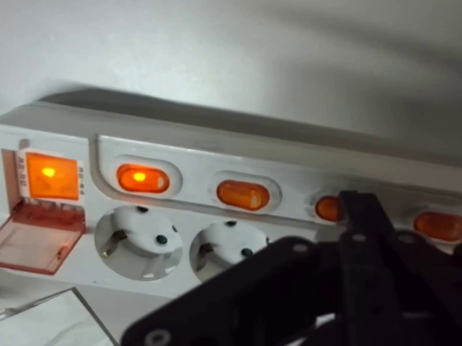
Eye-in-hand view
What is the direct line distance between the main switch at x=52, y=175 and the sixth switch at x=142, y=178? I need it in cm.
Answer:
3.9 centimetres
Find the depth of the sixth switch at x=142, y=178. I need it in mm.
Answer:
177 millimetres
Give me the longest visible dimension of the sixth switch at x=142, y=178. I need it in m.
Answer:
0.023 metres
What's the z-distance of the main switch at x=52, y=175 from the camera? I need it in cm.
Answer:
18.0 centimetres
